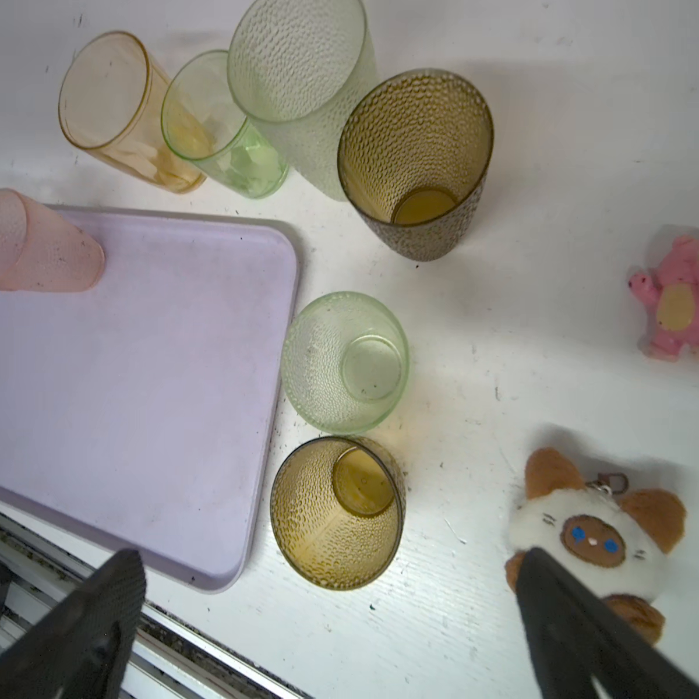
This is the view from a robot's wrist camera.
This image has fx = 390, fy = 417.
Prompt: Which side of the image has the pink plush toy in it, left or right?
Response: right

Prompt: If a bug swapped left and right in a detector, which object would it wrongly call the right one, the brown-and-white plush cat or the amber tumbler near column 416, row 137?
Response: the amber tumbler

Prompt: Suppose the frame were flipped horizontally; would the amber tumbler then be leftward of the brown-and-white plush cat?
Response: no

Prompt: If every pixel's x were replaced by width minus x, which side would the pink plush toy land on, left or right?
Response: left

